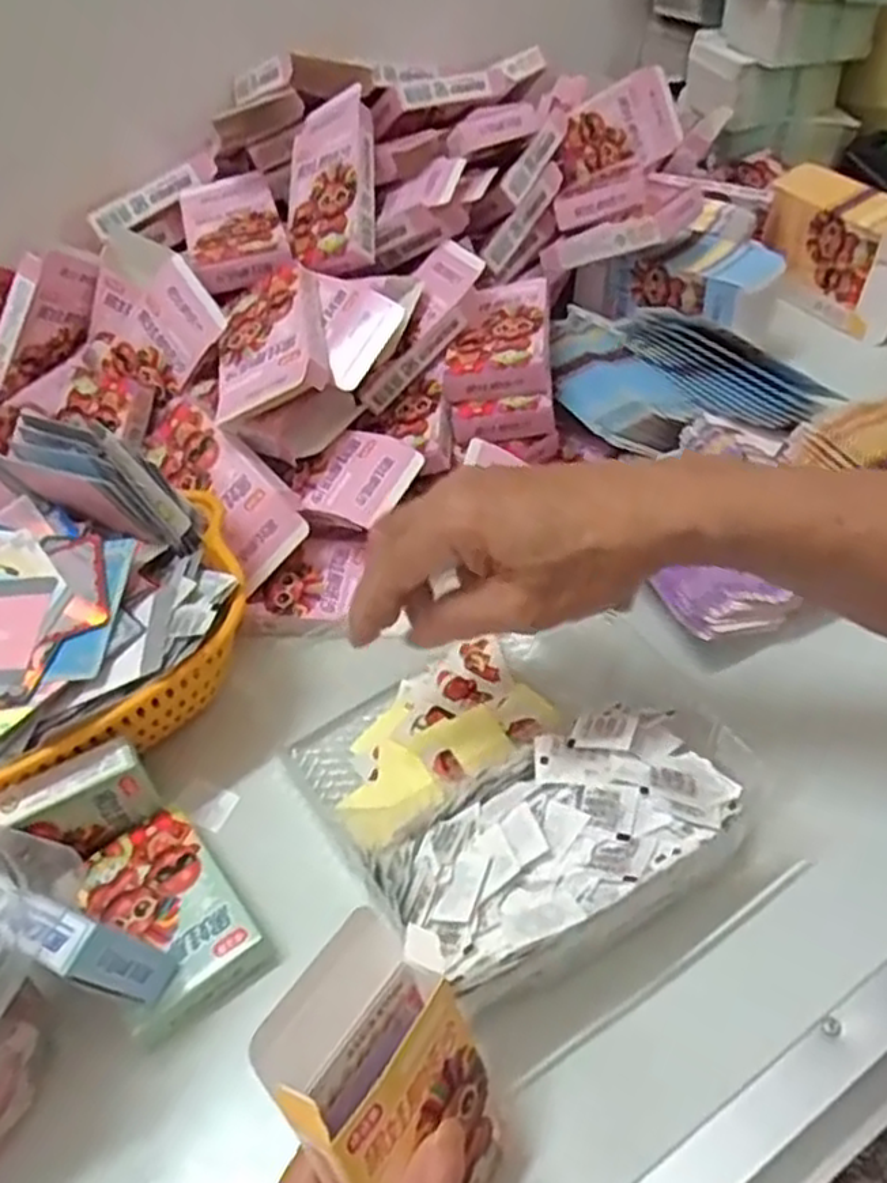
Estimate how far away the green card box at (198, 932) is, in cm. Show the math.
Opposite edges: (120, 834), (226, 996)
Real size ≈ 9.2 cm
Size in pixels = √((226 - 120)² + (996 - 834)²) = 194 px
Focal length ≈ 880 px
Depth = focal length · real size / size in pixels = 880 · 9.2 / 194 = 41.7 cm
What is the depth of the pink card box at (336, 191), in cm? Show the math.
Opposite edges: (337, 94), (337, 275)
Real size ≈ 12.5 cm
Size in pixels = 275 - 94 = 181 px
Depth = focal length · real size / size in pixels = 880 · 12.5 / 181 = 60.8 cm
